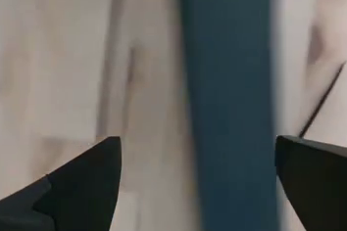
Relative to the gripper, the blurred dark strap at pixel 230,82 is on the right.
The approach-axis offset between the TCP and the blurred dark strap at pixel 230,82 is 9.6 centimeters.
